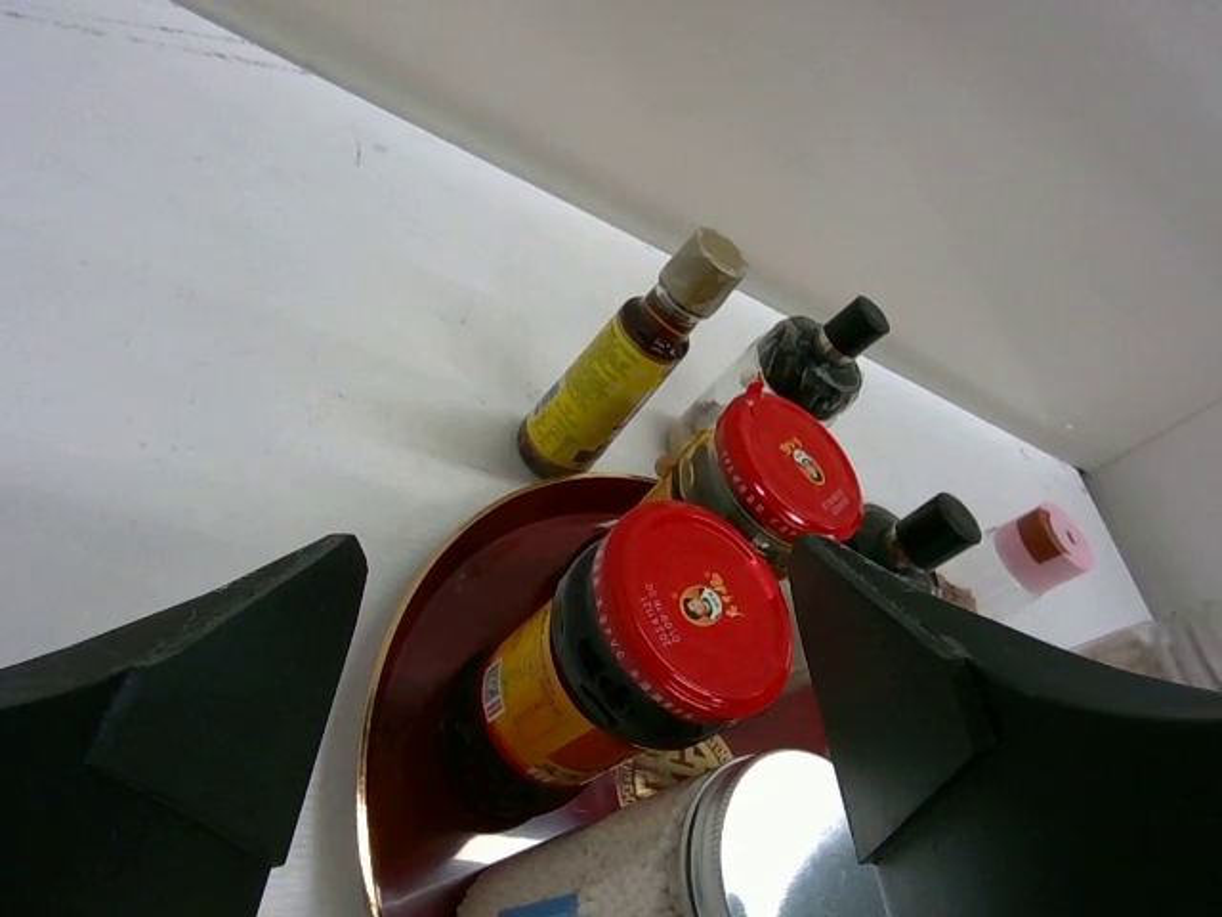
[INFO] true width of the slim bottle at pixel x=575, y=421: 35 mm.
